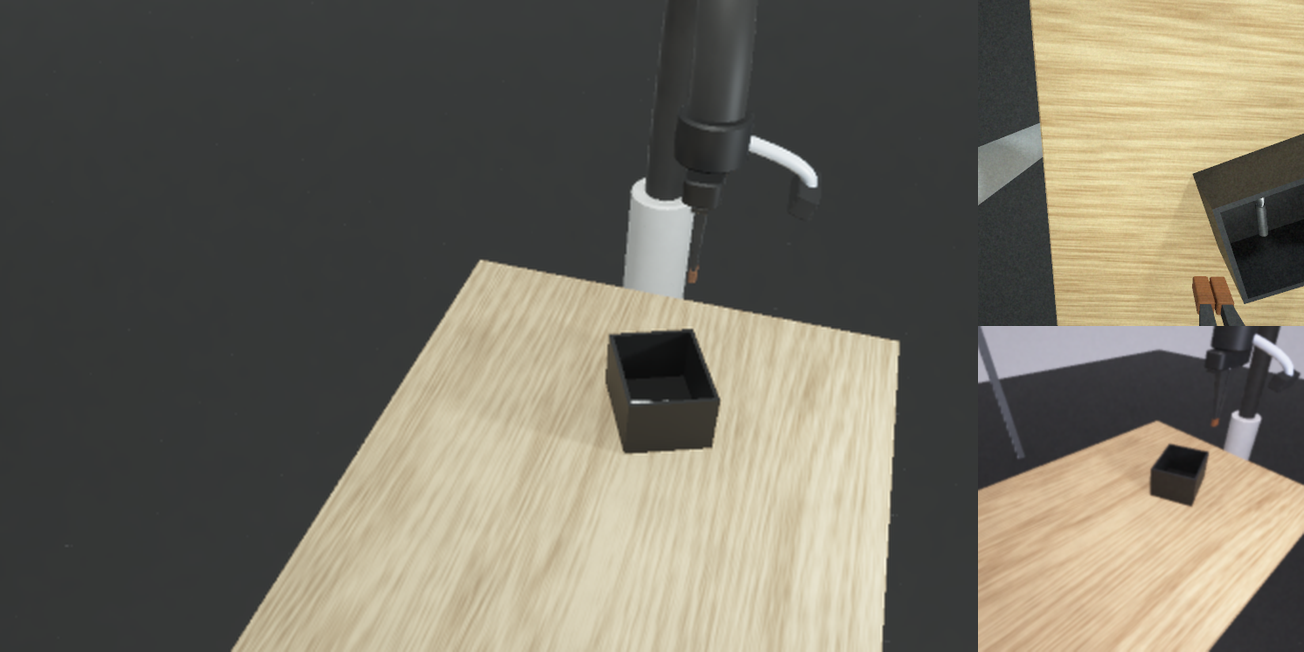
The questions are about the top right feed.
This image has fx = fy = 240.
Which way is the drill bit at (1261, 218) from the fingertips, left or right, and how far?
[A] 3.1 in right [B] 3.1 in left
A
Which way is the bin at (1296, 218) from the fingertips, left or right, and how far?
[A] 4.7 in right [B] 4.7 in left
A
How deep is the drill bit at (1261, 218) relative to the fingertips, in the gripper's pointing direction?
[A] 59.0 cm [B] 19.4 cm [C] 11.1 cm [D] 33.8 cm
C
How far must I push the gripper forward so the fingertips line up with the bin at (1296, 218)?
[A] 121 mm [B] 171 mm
A
